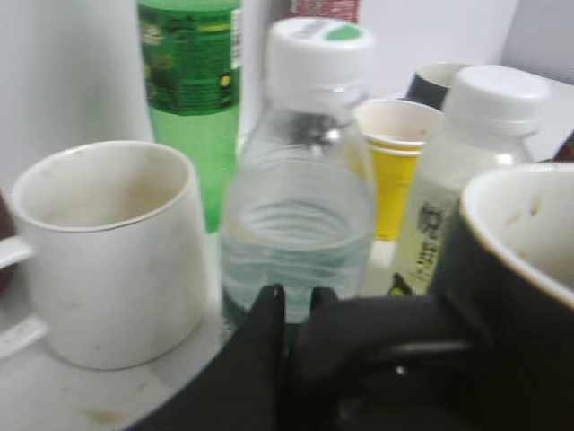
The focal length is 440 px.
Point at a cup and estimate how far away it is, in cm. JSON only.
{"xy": [108, 246], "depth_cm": 18.6}
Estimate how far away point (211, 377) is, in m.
0.075
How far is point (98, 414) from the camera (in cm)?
20.4
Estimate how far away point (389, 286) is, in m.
0.251
